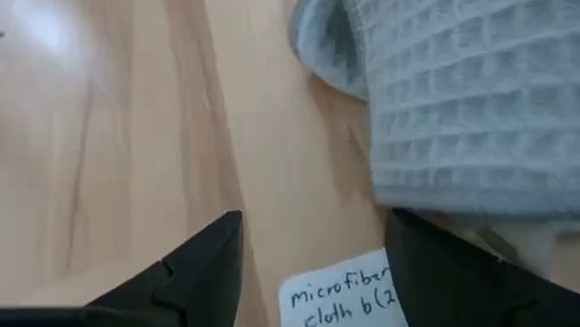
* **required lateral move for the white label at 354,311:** right
